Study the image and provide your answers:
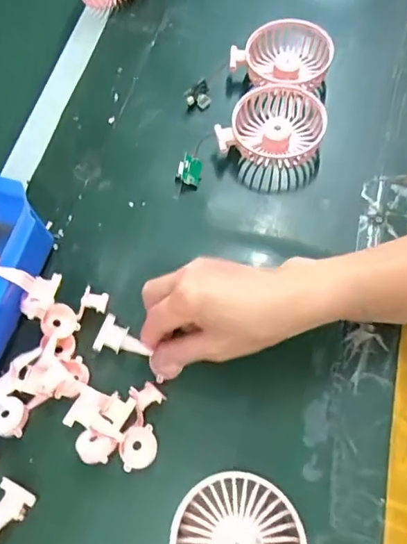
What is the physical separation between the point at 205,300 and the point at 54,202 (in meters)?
0.226

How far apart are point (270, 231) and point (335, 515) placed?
23.9 cm

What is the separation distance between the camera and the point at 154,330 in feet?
1.259

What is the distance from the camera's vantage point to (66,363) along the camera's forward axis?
1.336ft

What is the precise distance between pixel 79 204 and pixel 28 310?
4.89 inches

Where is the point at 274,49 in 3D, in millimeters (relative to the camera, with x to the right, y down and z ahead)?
(78, -243, 524)

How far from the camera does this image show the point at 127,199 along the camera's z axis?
1.577ft

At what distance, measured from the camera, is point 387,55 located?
1.987ft

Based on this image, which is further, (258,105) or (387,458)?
(258,105)

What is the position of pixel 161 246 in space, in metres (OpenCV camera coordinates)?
(-0.042, -0.026, 0.479)

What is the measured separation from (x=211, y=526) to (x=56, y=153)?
37.9cm

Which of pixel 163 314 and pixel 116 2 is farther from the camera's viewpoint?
pixel 116 2

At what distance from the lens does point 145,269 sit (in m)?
0.482

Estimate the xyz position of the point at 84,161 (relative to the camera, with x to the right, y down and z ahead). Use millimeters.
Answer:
(-124, -115, 497)

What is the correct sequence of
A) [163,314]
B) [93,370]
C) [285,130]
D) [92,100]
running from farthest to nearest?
1. [92,100]
2. [285,130]
3. [93,370]
4. [163,314]

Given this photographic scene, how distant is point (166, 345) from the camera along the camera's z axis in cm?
38.9

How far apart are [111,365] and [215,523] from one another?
5.74 inches

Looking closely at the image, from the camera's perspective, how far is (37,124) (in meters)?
0.623

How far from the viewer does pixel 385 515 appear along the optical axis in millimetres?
368

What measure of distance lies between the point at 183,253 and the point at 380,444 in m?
0.236

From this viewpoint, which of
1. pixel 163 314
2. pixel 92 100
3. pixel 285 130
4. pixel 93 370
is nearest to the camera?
pixel 163 314

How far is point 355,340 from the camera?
417 millimetres

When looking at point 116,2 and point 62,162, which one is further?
point 116,2
